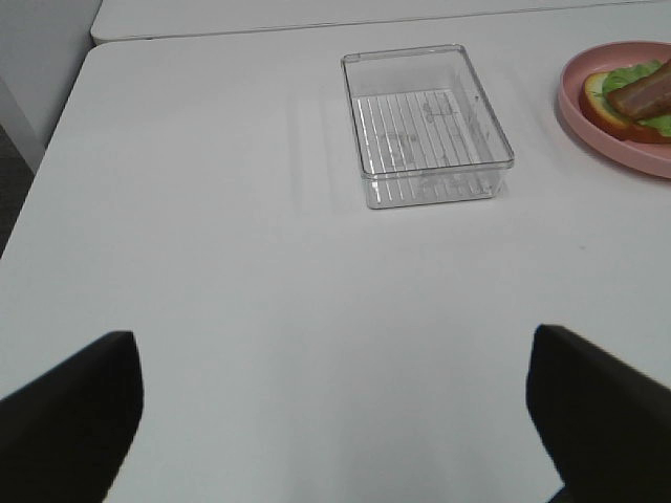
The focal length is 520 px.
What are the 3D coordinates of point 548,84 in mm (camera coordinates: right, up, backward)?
(245, 164, -593)

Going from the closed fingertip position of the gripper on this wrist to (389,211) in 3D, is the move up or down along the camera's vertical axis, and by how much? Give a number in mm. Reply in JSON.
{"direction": "up", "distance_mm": 48}

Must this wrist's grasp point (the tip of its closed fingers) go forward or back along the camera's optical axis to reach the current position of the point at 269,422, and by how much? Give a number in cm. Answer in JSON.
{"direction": "forward", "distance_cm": 23.5}

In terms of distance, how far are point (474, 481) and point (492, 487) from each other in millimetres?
11

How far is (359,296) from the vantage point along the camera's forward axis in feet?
1.377

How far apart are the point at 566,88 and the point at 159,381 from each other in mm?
493

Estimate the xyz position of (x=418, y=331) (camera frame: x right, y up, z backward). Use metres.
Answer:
(0.065, -0.079, -0.397)

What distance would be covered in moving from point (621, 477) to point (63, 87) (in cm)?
68.1

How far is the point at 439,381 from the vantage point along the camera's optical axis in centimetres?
37.1

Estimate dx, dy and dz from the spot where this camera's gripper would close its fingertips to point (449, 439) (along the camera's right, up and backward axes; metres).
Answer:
(0.077, -0.108, -0.224)

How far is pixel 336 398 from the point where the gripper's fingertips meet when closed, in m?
0.260

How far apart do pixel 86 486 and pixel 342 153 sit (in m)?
0.455

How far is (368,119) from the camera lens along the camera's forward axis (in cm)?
56.5

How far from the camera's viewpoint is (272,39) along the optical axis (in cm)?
67.7

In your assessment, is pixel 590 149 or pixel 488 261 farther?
pixel 590 149

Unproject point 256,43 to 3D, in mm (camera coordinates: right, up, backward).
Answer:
(-100, 238, -670)

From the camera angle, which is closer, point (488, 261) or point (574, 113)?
point (488, 261)

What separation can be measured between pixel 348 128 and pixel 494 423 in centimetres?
32.9

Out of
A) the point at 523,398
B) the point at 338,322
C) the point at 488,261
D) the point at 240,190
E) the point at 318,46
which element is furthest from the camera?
the point at 318,46

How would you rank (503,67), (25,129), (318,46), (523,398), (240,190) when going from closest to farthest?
1. (523,398)
2. (240,190)
3. (25,129)
4. (503,67)
5. (318,46)

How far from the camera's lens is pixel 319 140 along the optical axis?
545 mm

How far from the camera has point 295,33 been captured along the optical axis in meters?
0.684

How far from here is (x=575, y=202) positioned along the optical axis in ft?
1.568

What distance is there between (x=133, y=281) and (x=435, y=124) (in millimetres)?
340

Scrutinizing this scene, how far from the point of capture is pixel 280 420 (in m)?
0.357

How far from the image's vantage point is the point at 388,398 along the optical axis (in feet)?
1.193
